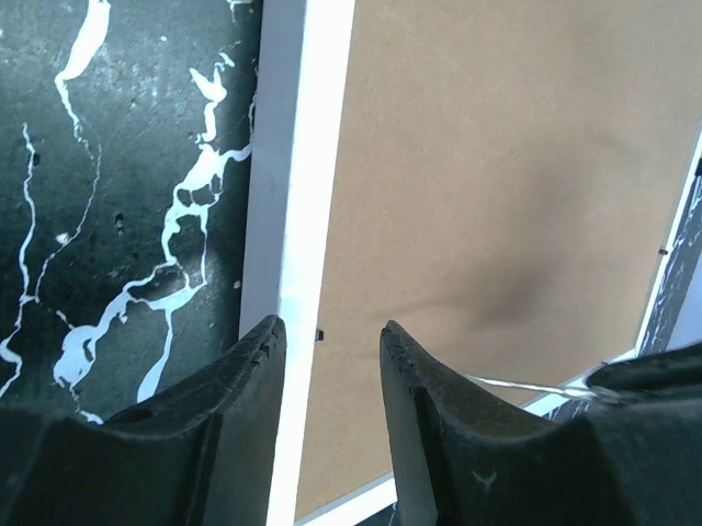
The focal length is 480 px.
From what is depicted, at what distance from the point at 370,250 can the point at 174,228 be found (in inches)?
2.97

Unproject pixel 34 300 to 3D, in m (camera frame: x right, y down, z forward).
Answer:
(-0.091, 0.011, 0.133)

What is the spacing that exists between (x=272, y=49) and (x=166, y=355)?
0.11m

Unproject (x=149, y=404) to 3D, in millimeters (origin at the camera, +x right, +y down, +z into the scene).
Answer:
(-34, 24, 78)

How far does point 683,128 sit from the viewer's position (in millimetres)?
393

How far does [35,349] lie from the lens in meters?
0.14

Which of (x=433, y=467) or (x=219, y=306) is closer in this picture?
(x=433, y=467)

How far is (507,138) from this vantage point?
0.23m

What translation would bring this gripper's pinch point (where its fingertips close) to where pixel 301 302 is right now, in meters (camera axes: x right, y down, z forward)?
(-0.011, -0.005, 0.017)

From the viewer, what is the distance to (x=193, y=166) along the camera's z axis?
6.06 inches

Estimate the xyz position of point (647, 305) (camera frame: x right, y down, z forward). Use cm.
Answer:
(28.9, 4.1, 46.5)

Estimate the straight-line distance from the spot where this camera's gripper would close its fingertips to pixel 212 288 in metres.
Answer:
0.05

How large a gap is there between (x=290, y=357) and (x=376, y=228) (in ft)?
0.20

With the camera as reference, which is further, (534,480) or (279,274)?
(279,274)

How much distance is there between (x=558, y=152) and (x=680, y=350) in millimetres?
120

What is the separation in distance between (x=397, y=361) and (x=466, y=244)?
0.14 m

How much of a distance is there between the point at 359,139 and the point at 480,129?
74 millimetres

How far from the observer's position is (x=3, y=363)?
13.2cm

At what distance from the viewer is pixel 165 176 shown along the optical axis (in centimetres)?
14.9

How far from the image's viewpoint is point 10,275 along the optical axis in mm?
128

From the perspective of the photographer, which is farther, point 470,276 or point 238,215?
point 470,276

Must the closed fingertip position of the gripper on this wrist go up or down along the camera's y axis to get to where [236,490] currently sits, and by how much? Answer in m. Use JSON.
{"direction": "down", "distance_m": 0.019}

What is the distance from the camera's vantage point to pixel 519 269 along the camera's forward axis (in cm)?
27.7

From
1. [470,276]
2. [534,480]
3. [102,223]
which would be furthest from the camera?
[470,276]

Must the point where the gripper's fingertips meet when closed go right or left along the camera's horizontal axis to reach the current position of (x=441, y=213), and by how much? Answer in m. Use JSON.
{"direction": "right", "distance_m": 0.047}

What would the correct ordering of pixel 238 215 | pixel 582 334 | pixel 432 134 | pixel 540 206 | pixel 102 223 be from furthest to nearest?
pixel 582 334
pixel 540 206
pixel 432 134
pixel 238 215
pixel 102 223

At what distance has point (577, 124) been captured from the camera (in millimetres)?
274
